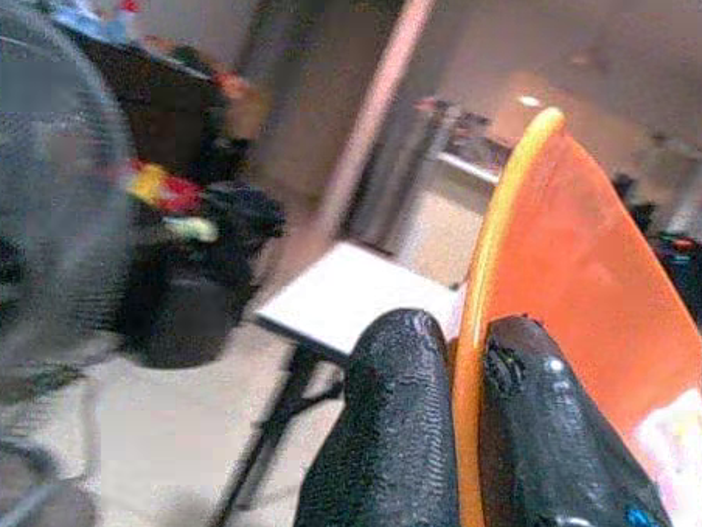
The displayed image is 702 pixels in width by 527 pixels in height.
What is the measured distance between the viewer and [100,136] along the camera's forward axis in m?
0.62

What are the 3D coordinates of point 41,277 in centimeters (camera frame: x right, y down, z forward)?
(-27.4, 1.3, 58.6)

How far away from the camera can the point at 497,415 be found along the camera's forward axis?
0.07 m

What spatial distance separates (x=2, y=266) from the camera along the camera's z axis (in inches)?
21.36

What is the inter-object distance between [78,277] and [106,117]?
0.515 feet

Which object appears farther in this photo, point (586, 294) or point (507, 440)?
point (586, 294)

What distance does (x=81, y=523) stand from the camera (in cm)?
75.3

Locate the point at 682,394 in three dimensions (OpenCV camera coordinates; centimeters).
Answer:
(9.8, 3.9, 17.8)

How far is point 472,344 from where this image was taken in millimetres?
82

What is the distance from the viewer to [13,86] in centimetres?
52.1

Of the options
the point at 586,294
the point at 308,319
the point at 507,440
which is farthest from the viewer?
the point at 308,319

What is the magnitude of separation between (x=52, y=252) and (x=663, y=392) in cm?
55.2

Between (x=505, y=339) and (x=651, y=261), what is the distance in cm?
10.1

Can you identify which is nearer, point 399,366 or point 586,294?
point 399,366

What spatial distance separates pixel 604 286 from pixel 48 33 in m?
0.54

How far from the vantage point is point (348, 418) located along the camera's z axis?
71 mm

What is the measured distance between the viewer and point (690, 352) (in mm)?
176

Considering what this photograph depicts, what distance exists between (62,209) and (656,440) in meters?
0.56

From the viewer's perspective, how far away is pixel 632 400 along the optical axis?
0.569ft

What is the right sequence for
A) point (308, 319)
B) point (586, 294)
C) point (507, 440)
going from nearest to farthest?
point (507, 440), point (586, 294), point (308, 319)

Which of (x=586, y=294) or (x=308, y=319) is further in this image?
(x=308, y=319)

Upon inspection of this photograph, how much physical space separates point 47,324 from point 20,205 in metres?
0.12

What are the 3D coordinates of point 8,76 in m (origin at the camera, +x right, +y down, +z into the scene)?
(-0.263, -0.143, 0.515)
